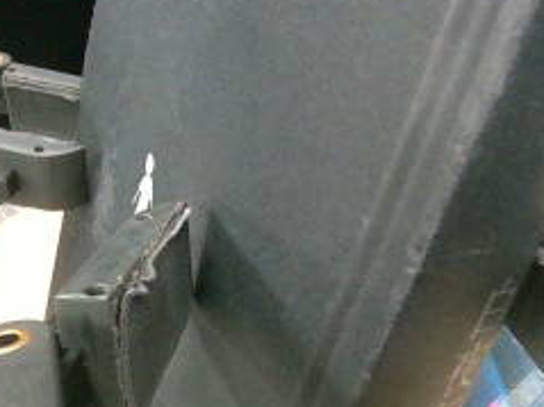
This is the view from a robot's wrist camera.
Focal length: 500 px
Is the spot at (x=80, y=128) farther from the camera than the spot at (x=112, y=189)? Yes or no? Yes.
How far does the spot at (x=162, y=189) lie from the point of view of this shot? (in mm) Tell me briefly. Close to 122 mm.
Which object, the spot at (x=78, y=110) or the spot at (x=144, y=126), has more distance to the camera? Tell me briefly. The spot at (x=78, y=110).
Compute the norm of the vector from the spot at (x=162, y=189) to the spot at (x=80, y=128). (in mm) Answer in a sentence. They're about 67 mm apart.
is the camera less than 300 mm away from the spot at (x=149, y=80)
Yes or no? Yes.
